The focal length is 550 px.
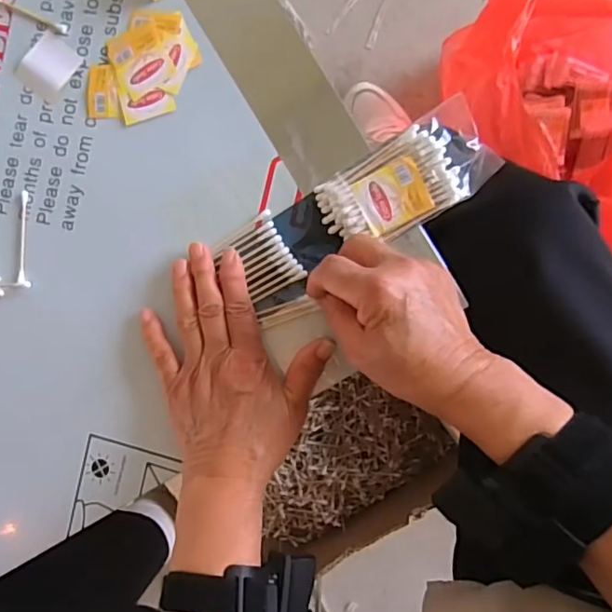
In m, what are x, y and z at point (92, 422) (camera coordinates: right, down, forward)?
(-0.164, 0.089, 0.400)

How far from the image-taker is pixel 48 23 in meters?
0.405

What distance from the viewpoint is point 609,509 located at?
0.279 meters

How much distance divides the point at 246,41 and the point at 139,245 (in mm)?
166

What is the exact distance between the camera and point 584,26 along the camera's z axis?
0.792 m

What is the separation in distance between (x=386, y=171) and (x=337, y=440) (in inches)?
20.01

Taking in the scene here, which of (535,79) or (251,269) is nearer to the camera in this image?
(251,269)

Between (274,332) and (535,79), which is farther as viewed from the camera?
(535,79)

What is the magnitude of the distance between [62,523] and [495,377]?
330 millimetres

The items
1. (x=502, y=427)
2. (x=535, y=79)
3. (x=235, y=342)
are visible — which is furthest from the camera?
(x=535, y=79)

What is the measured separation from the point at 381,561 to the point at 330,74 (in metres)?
0.753

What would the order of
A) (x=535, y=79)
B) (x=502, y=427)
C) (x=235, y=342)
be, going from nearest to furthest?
(x=502, y=427)
(x=235, y=342)
(x=535, y=79)

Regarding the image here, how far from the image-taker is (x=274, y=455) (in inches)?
14.02

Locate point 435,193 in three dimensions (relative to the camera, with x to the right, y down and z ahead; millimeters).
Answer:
(83, -73, 371)

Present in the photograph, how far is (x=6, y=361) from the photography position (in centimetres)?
40.5

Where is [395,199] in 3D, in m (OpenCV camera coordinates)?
(0.058, -0.070, 0.373)

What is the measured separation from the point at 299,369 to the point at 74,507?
208mm

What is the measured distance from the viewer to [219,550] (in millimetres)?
319

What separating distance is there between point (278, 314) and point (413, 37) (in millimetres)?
631

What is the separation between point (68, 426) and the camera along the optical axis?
0.403 m

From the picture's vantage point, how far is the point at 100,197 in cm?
40.4

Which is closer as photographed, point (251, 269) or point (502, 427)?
point (502, 427)

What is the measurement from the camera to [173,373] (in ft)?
1.246
